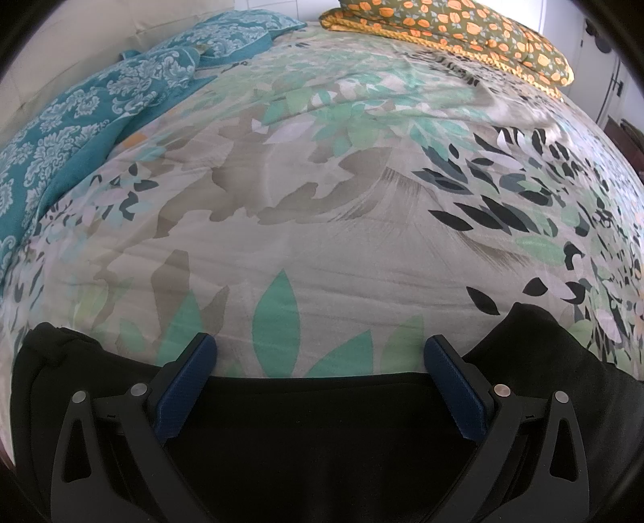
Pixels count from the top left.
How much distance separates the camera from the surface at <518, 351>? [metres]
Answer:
0.081
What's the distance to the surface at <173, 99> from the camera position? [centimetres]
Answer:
30.5
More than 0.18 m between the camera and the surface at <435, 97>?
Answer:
yes
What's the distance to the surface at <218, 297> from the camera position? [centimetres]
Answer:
12.4
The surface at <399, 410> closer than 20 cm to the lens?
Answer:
yes
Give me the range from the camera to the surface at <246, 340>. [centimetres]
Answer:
11.1
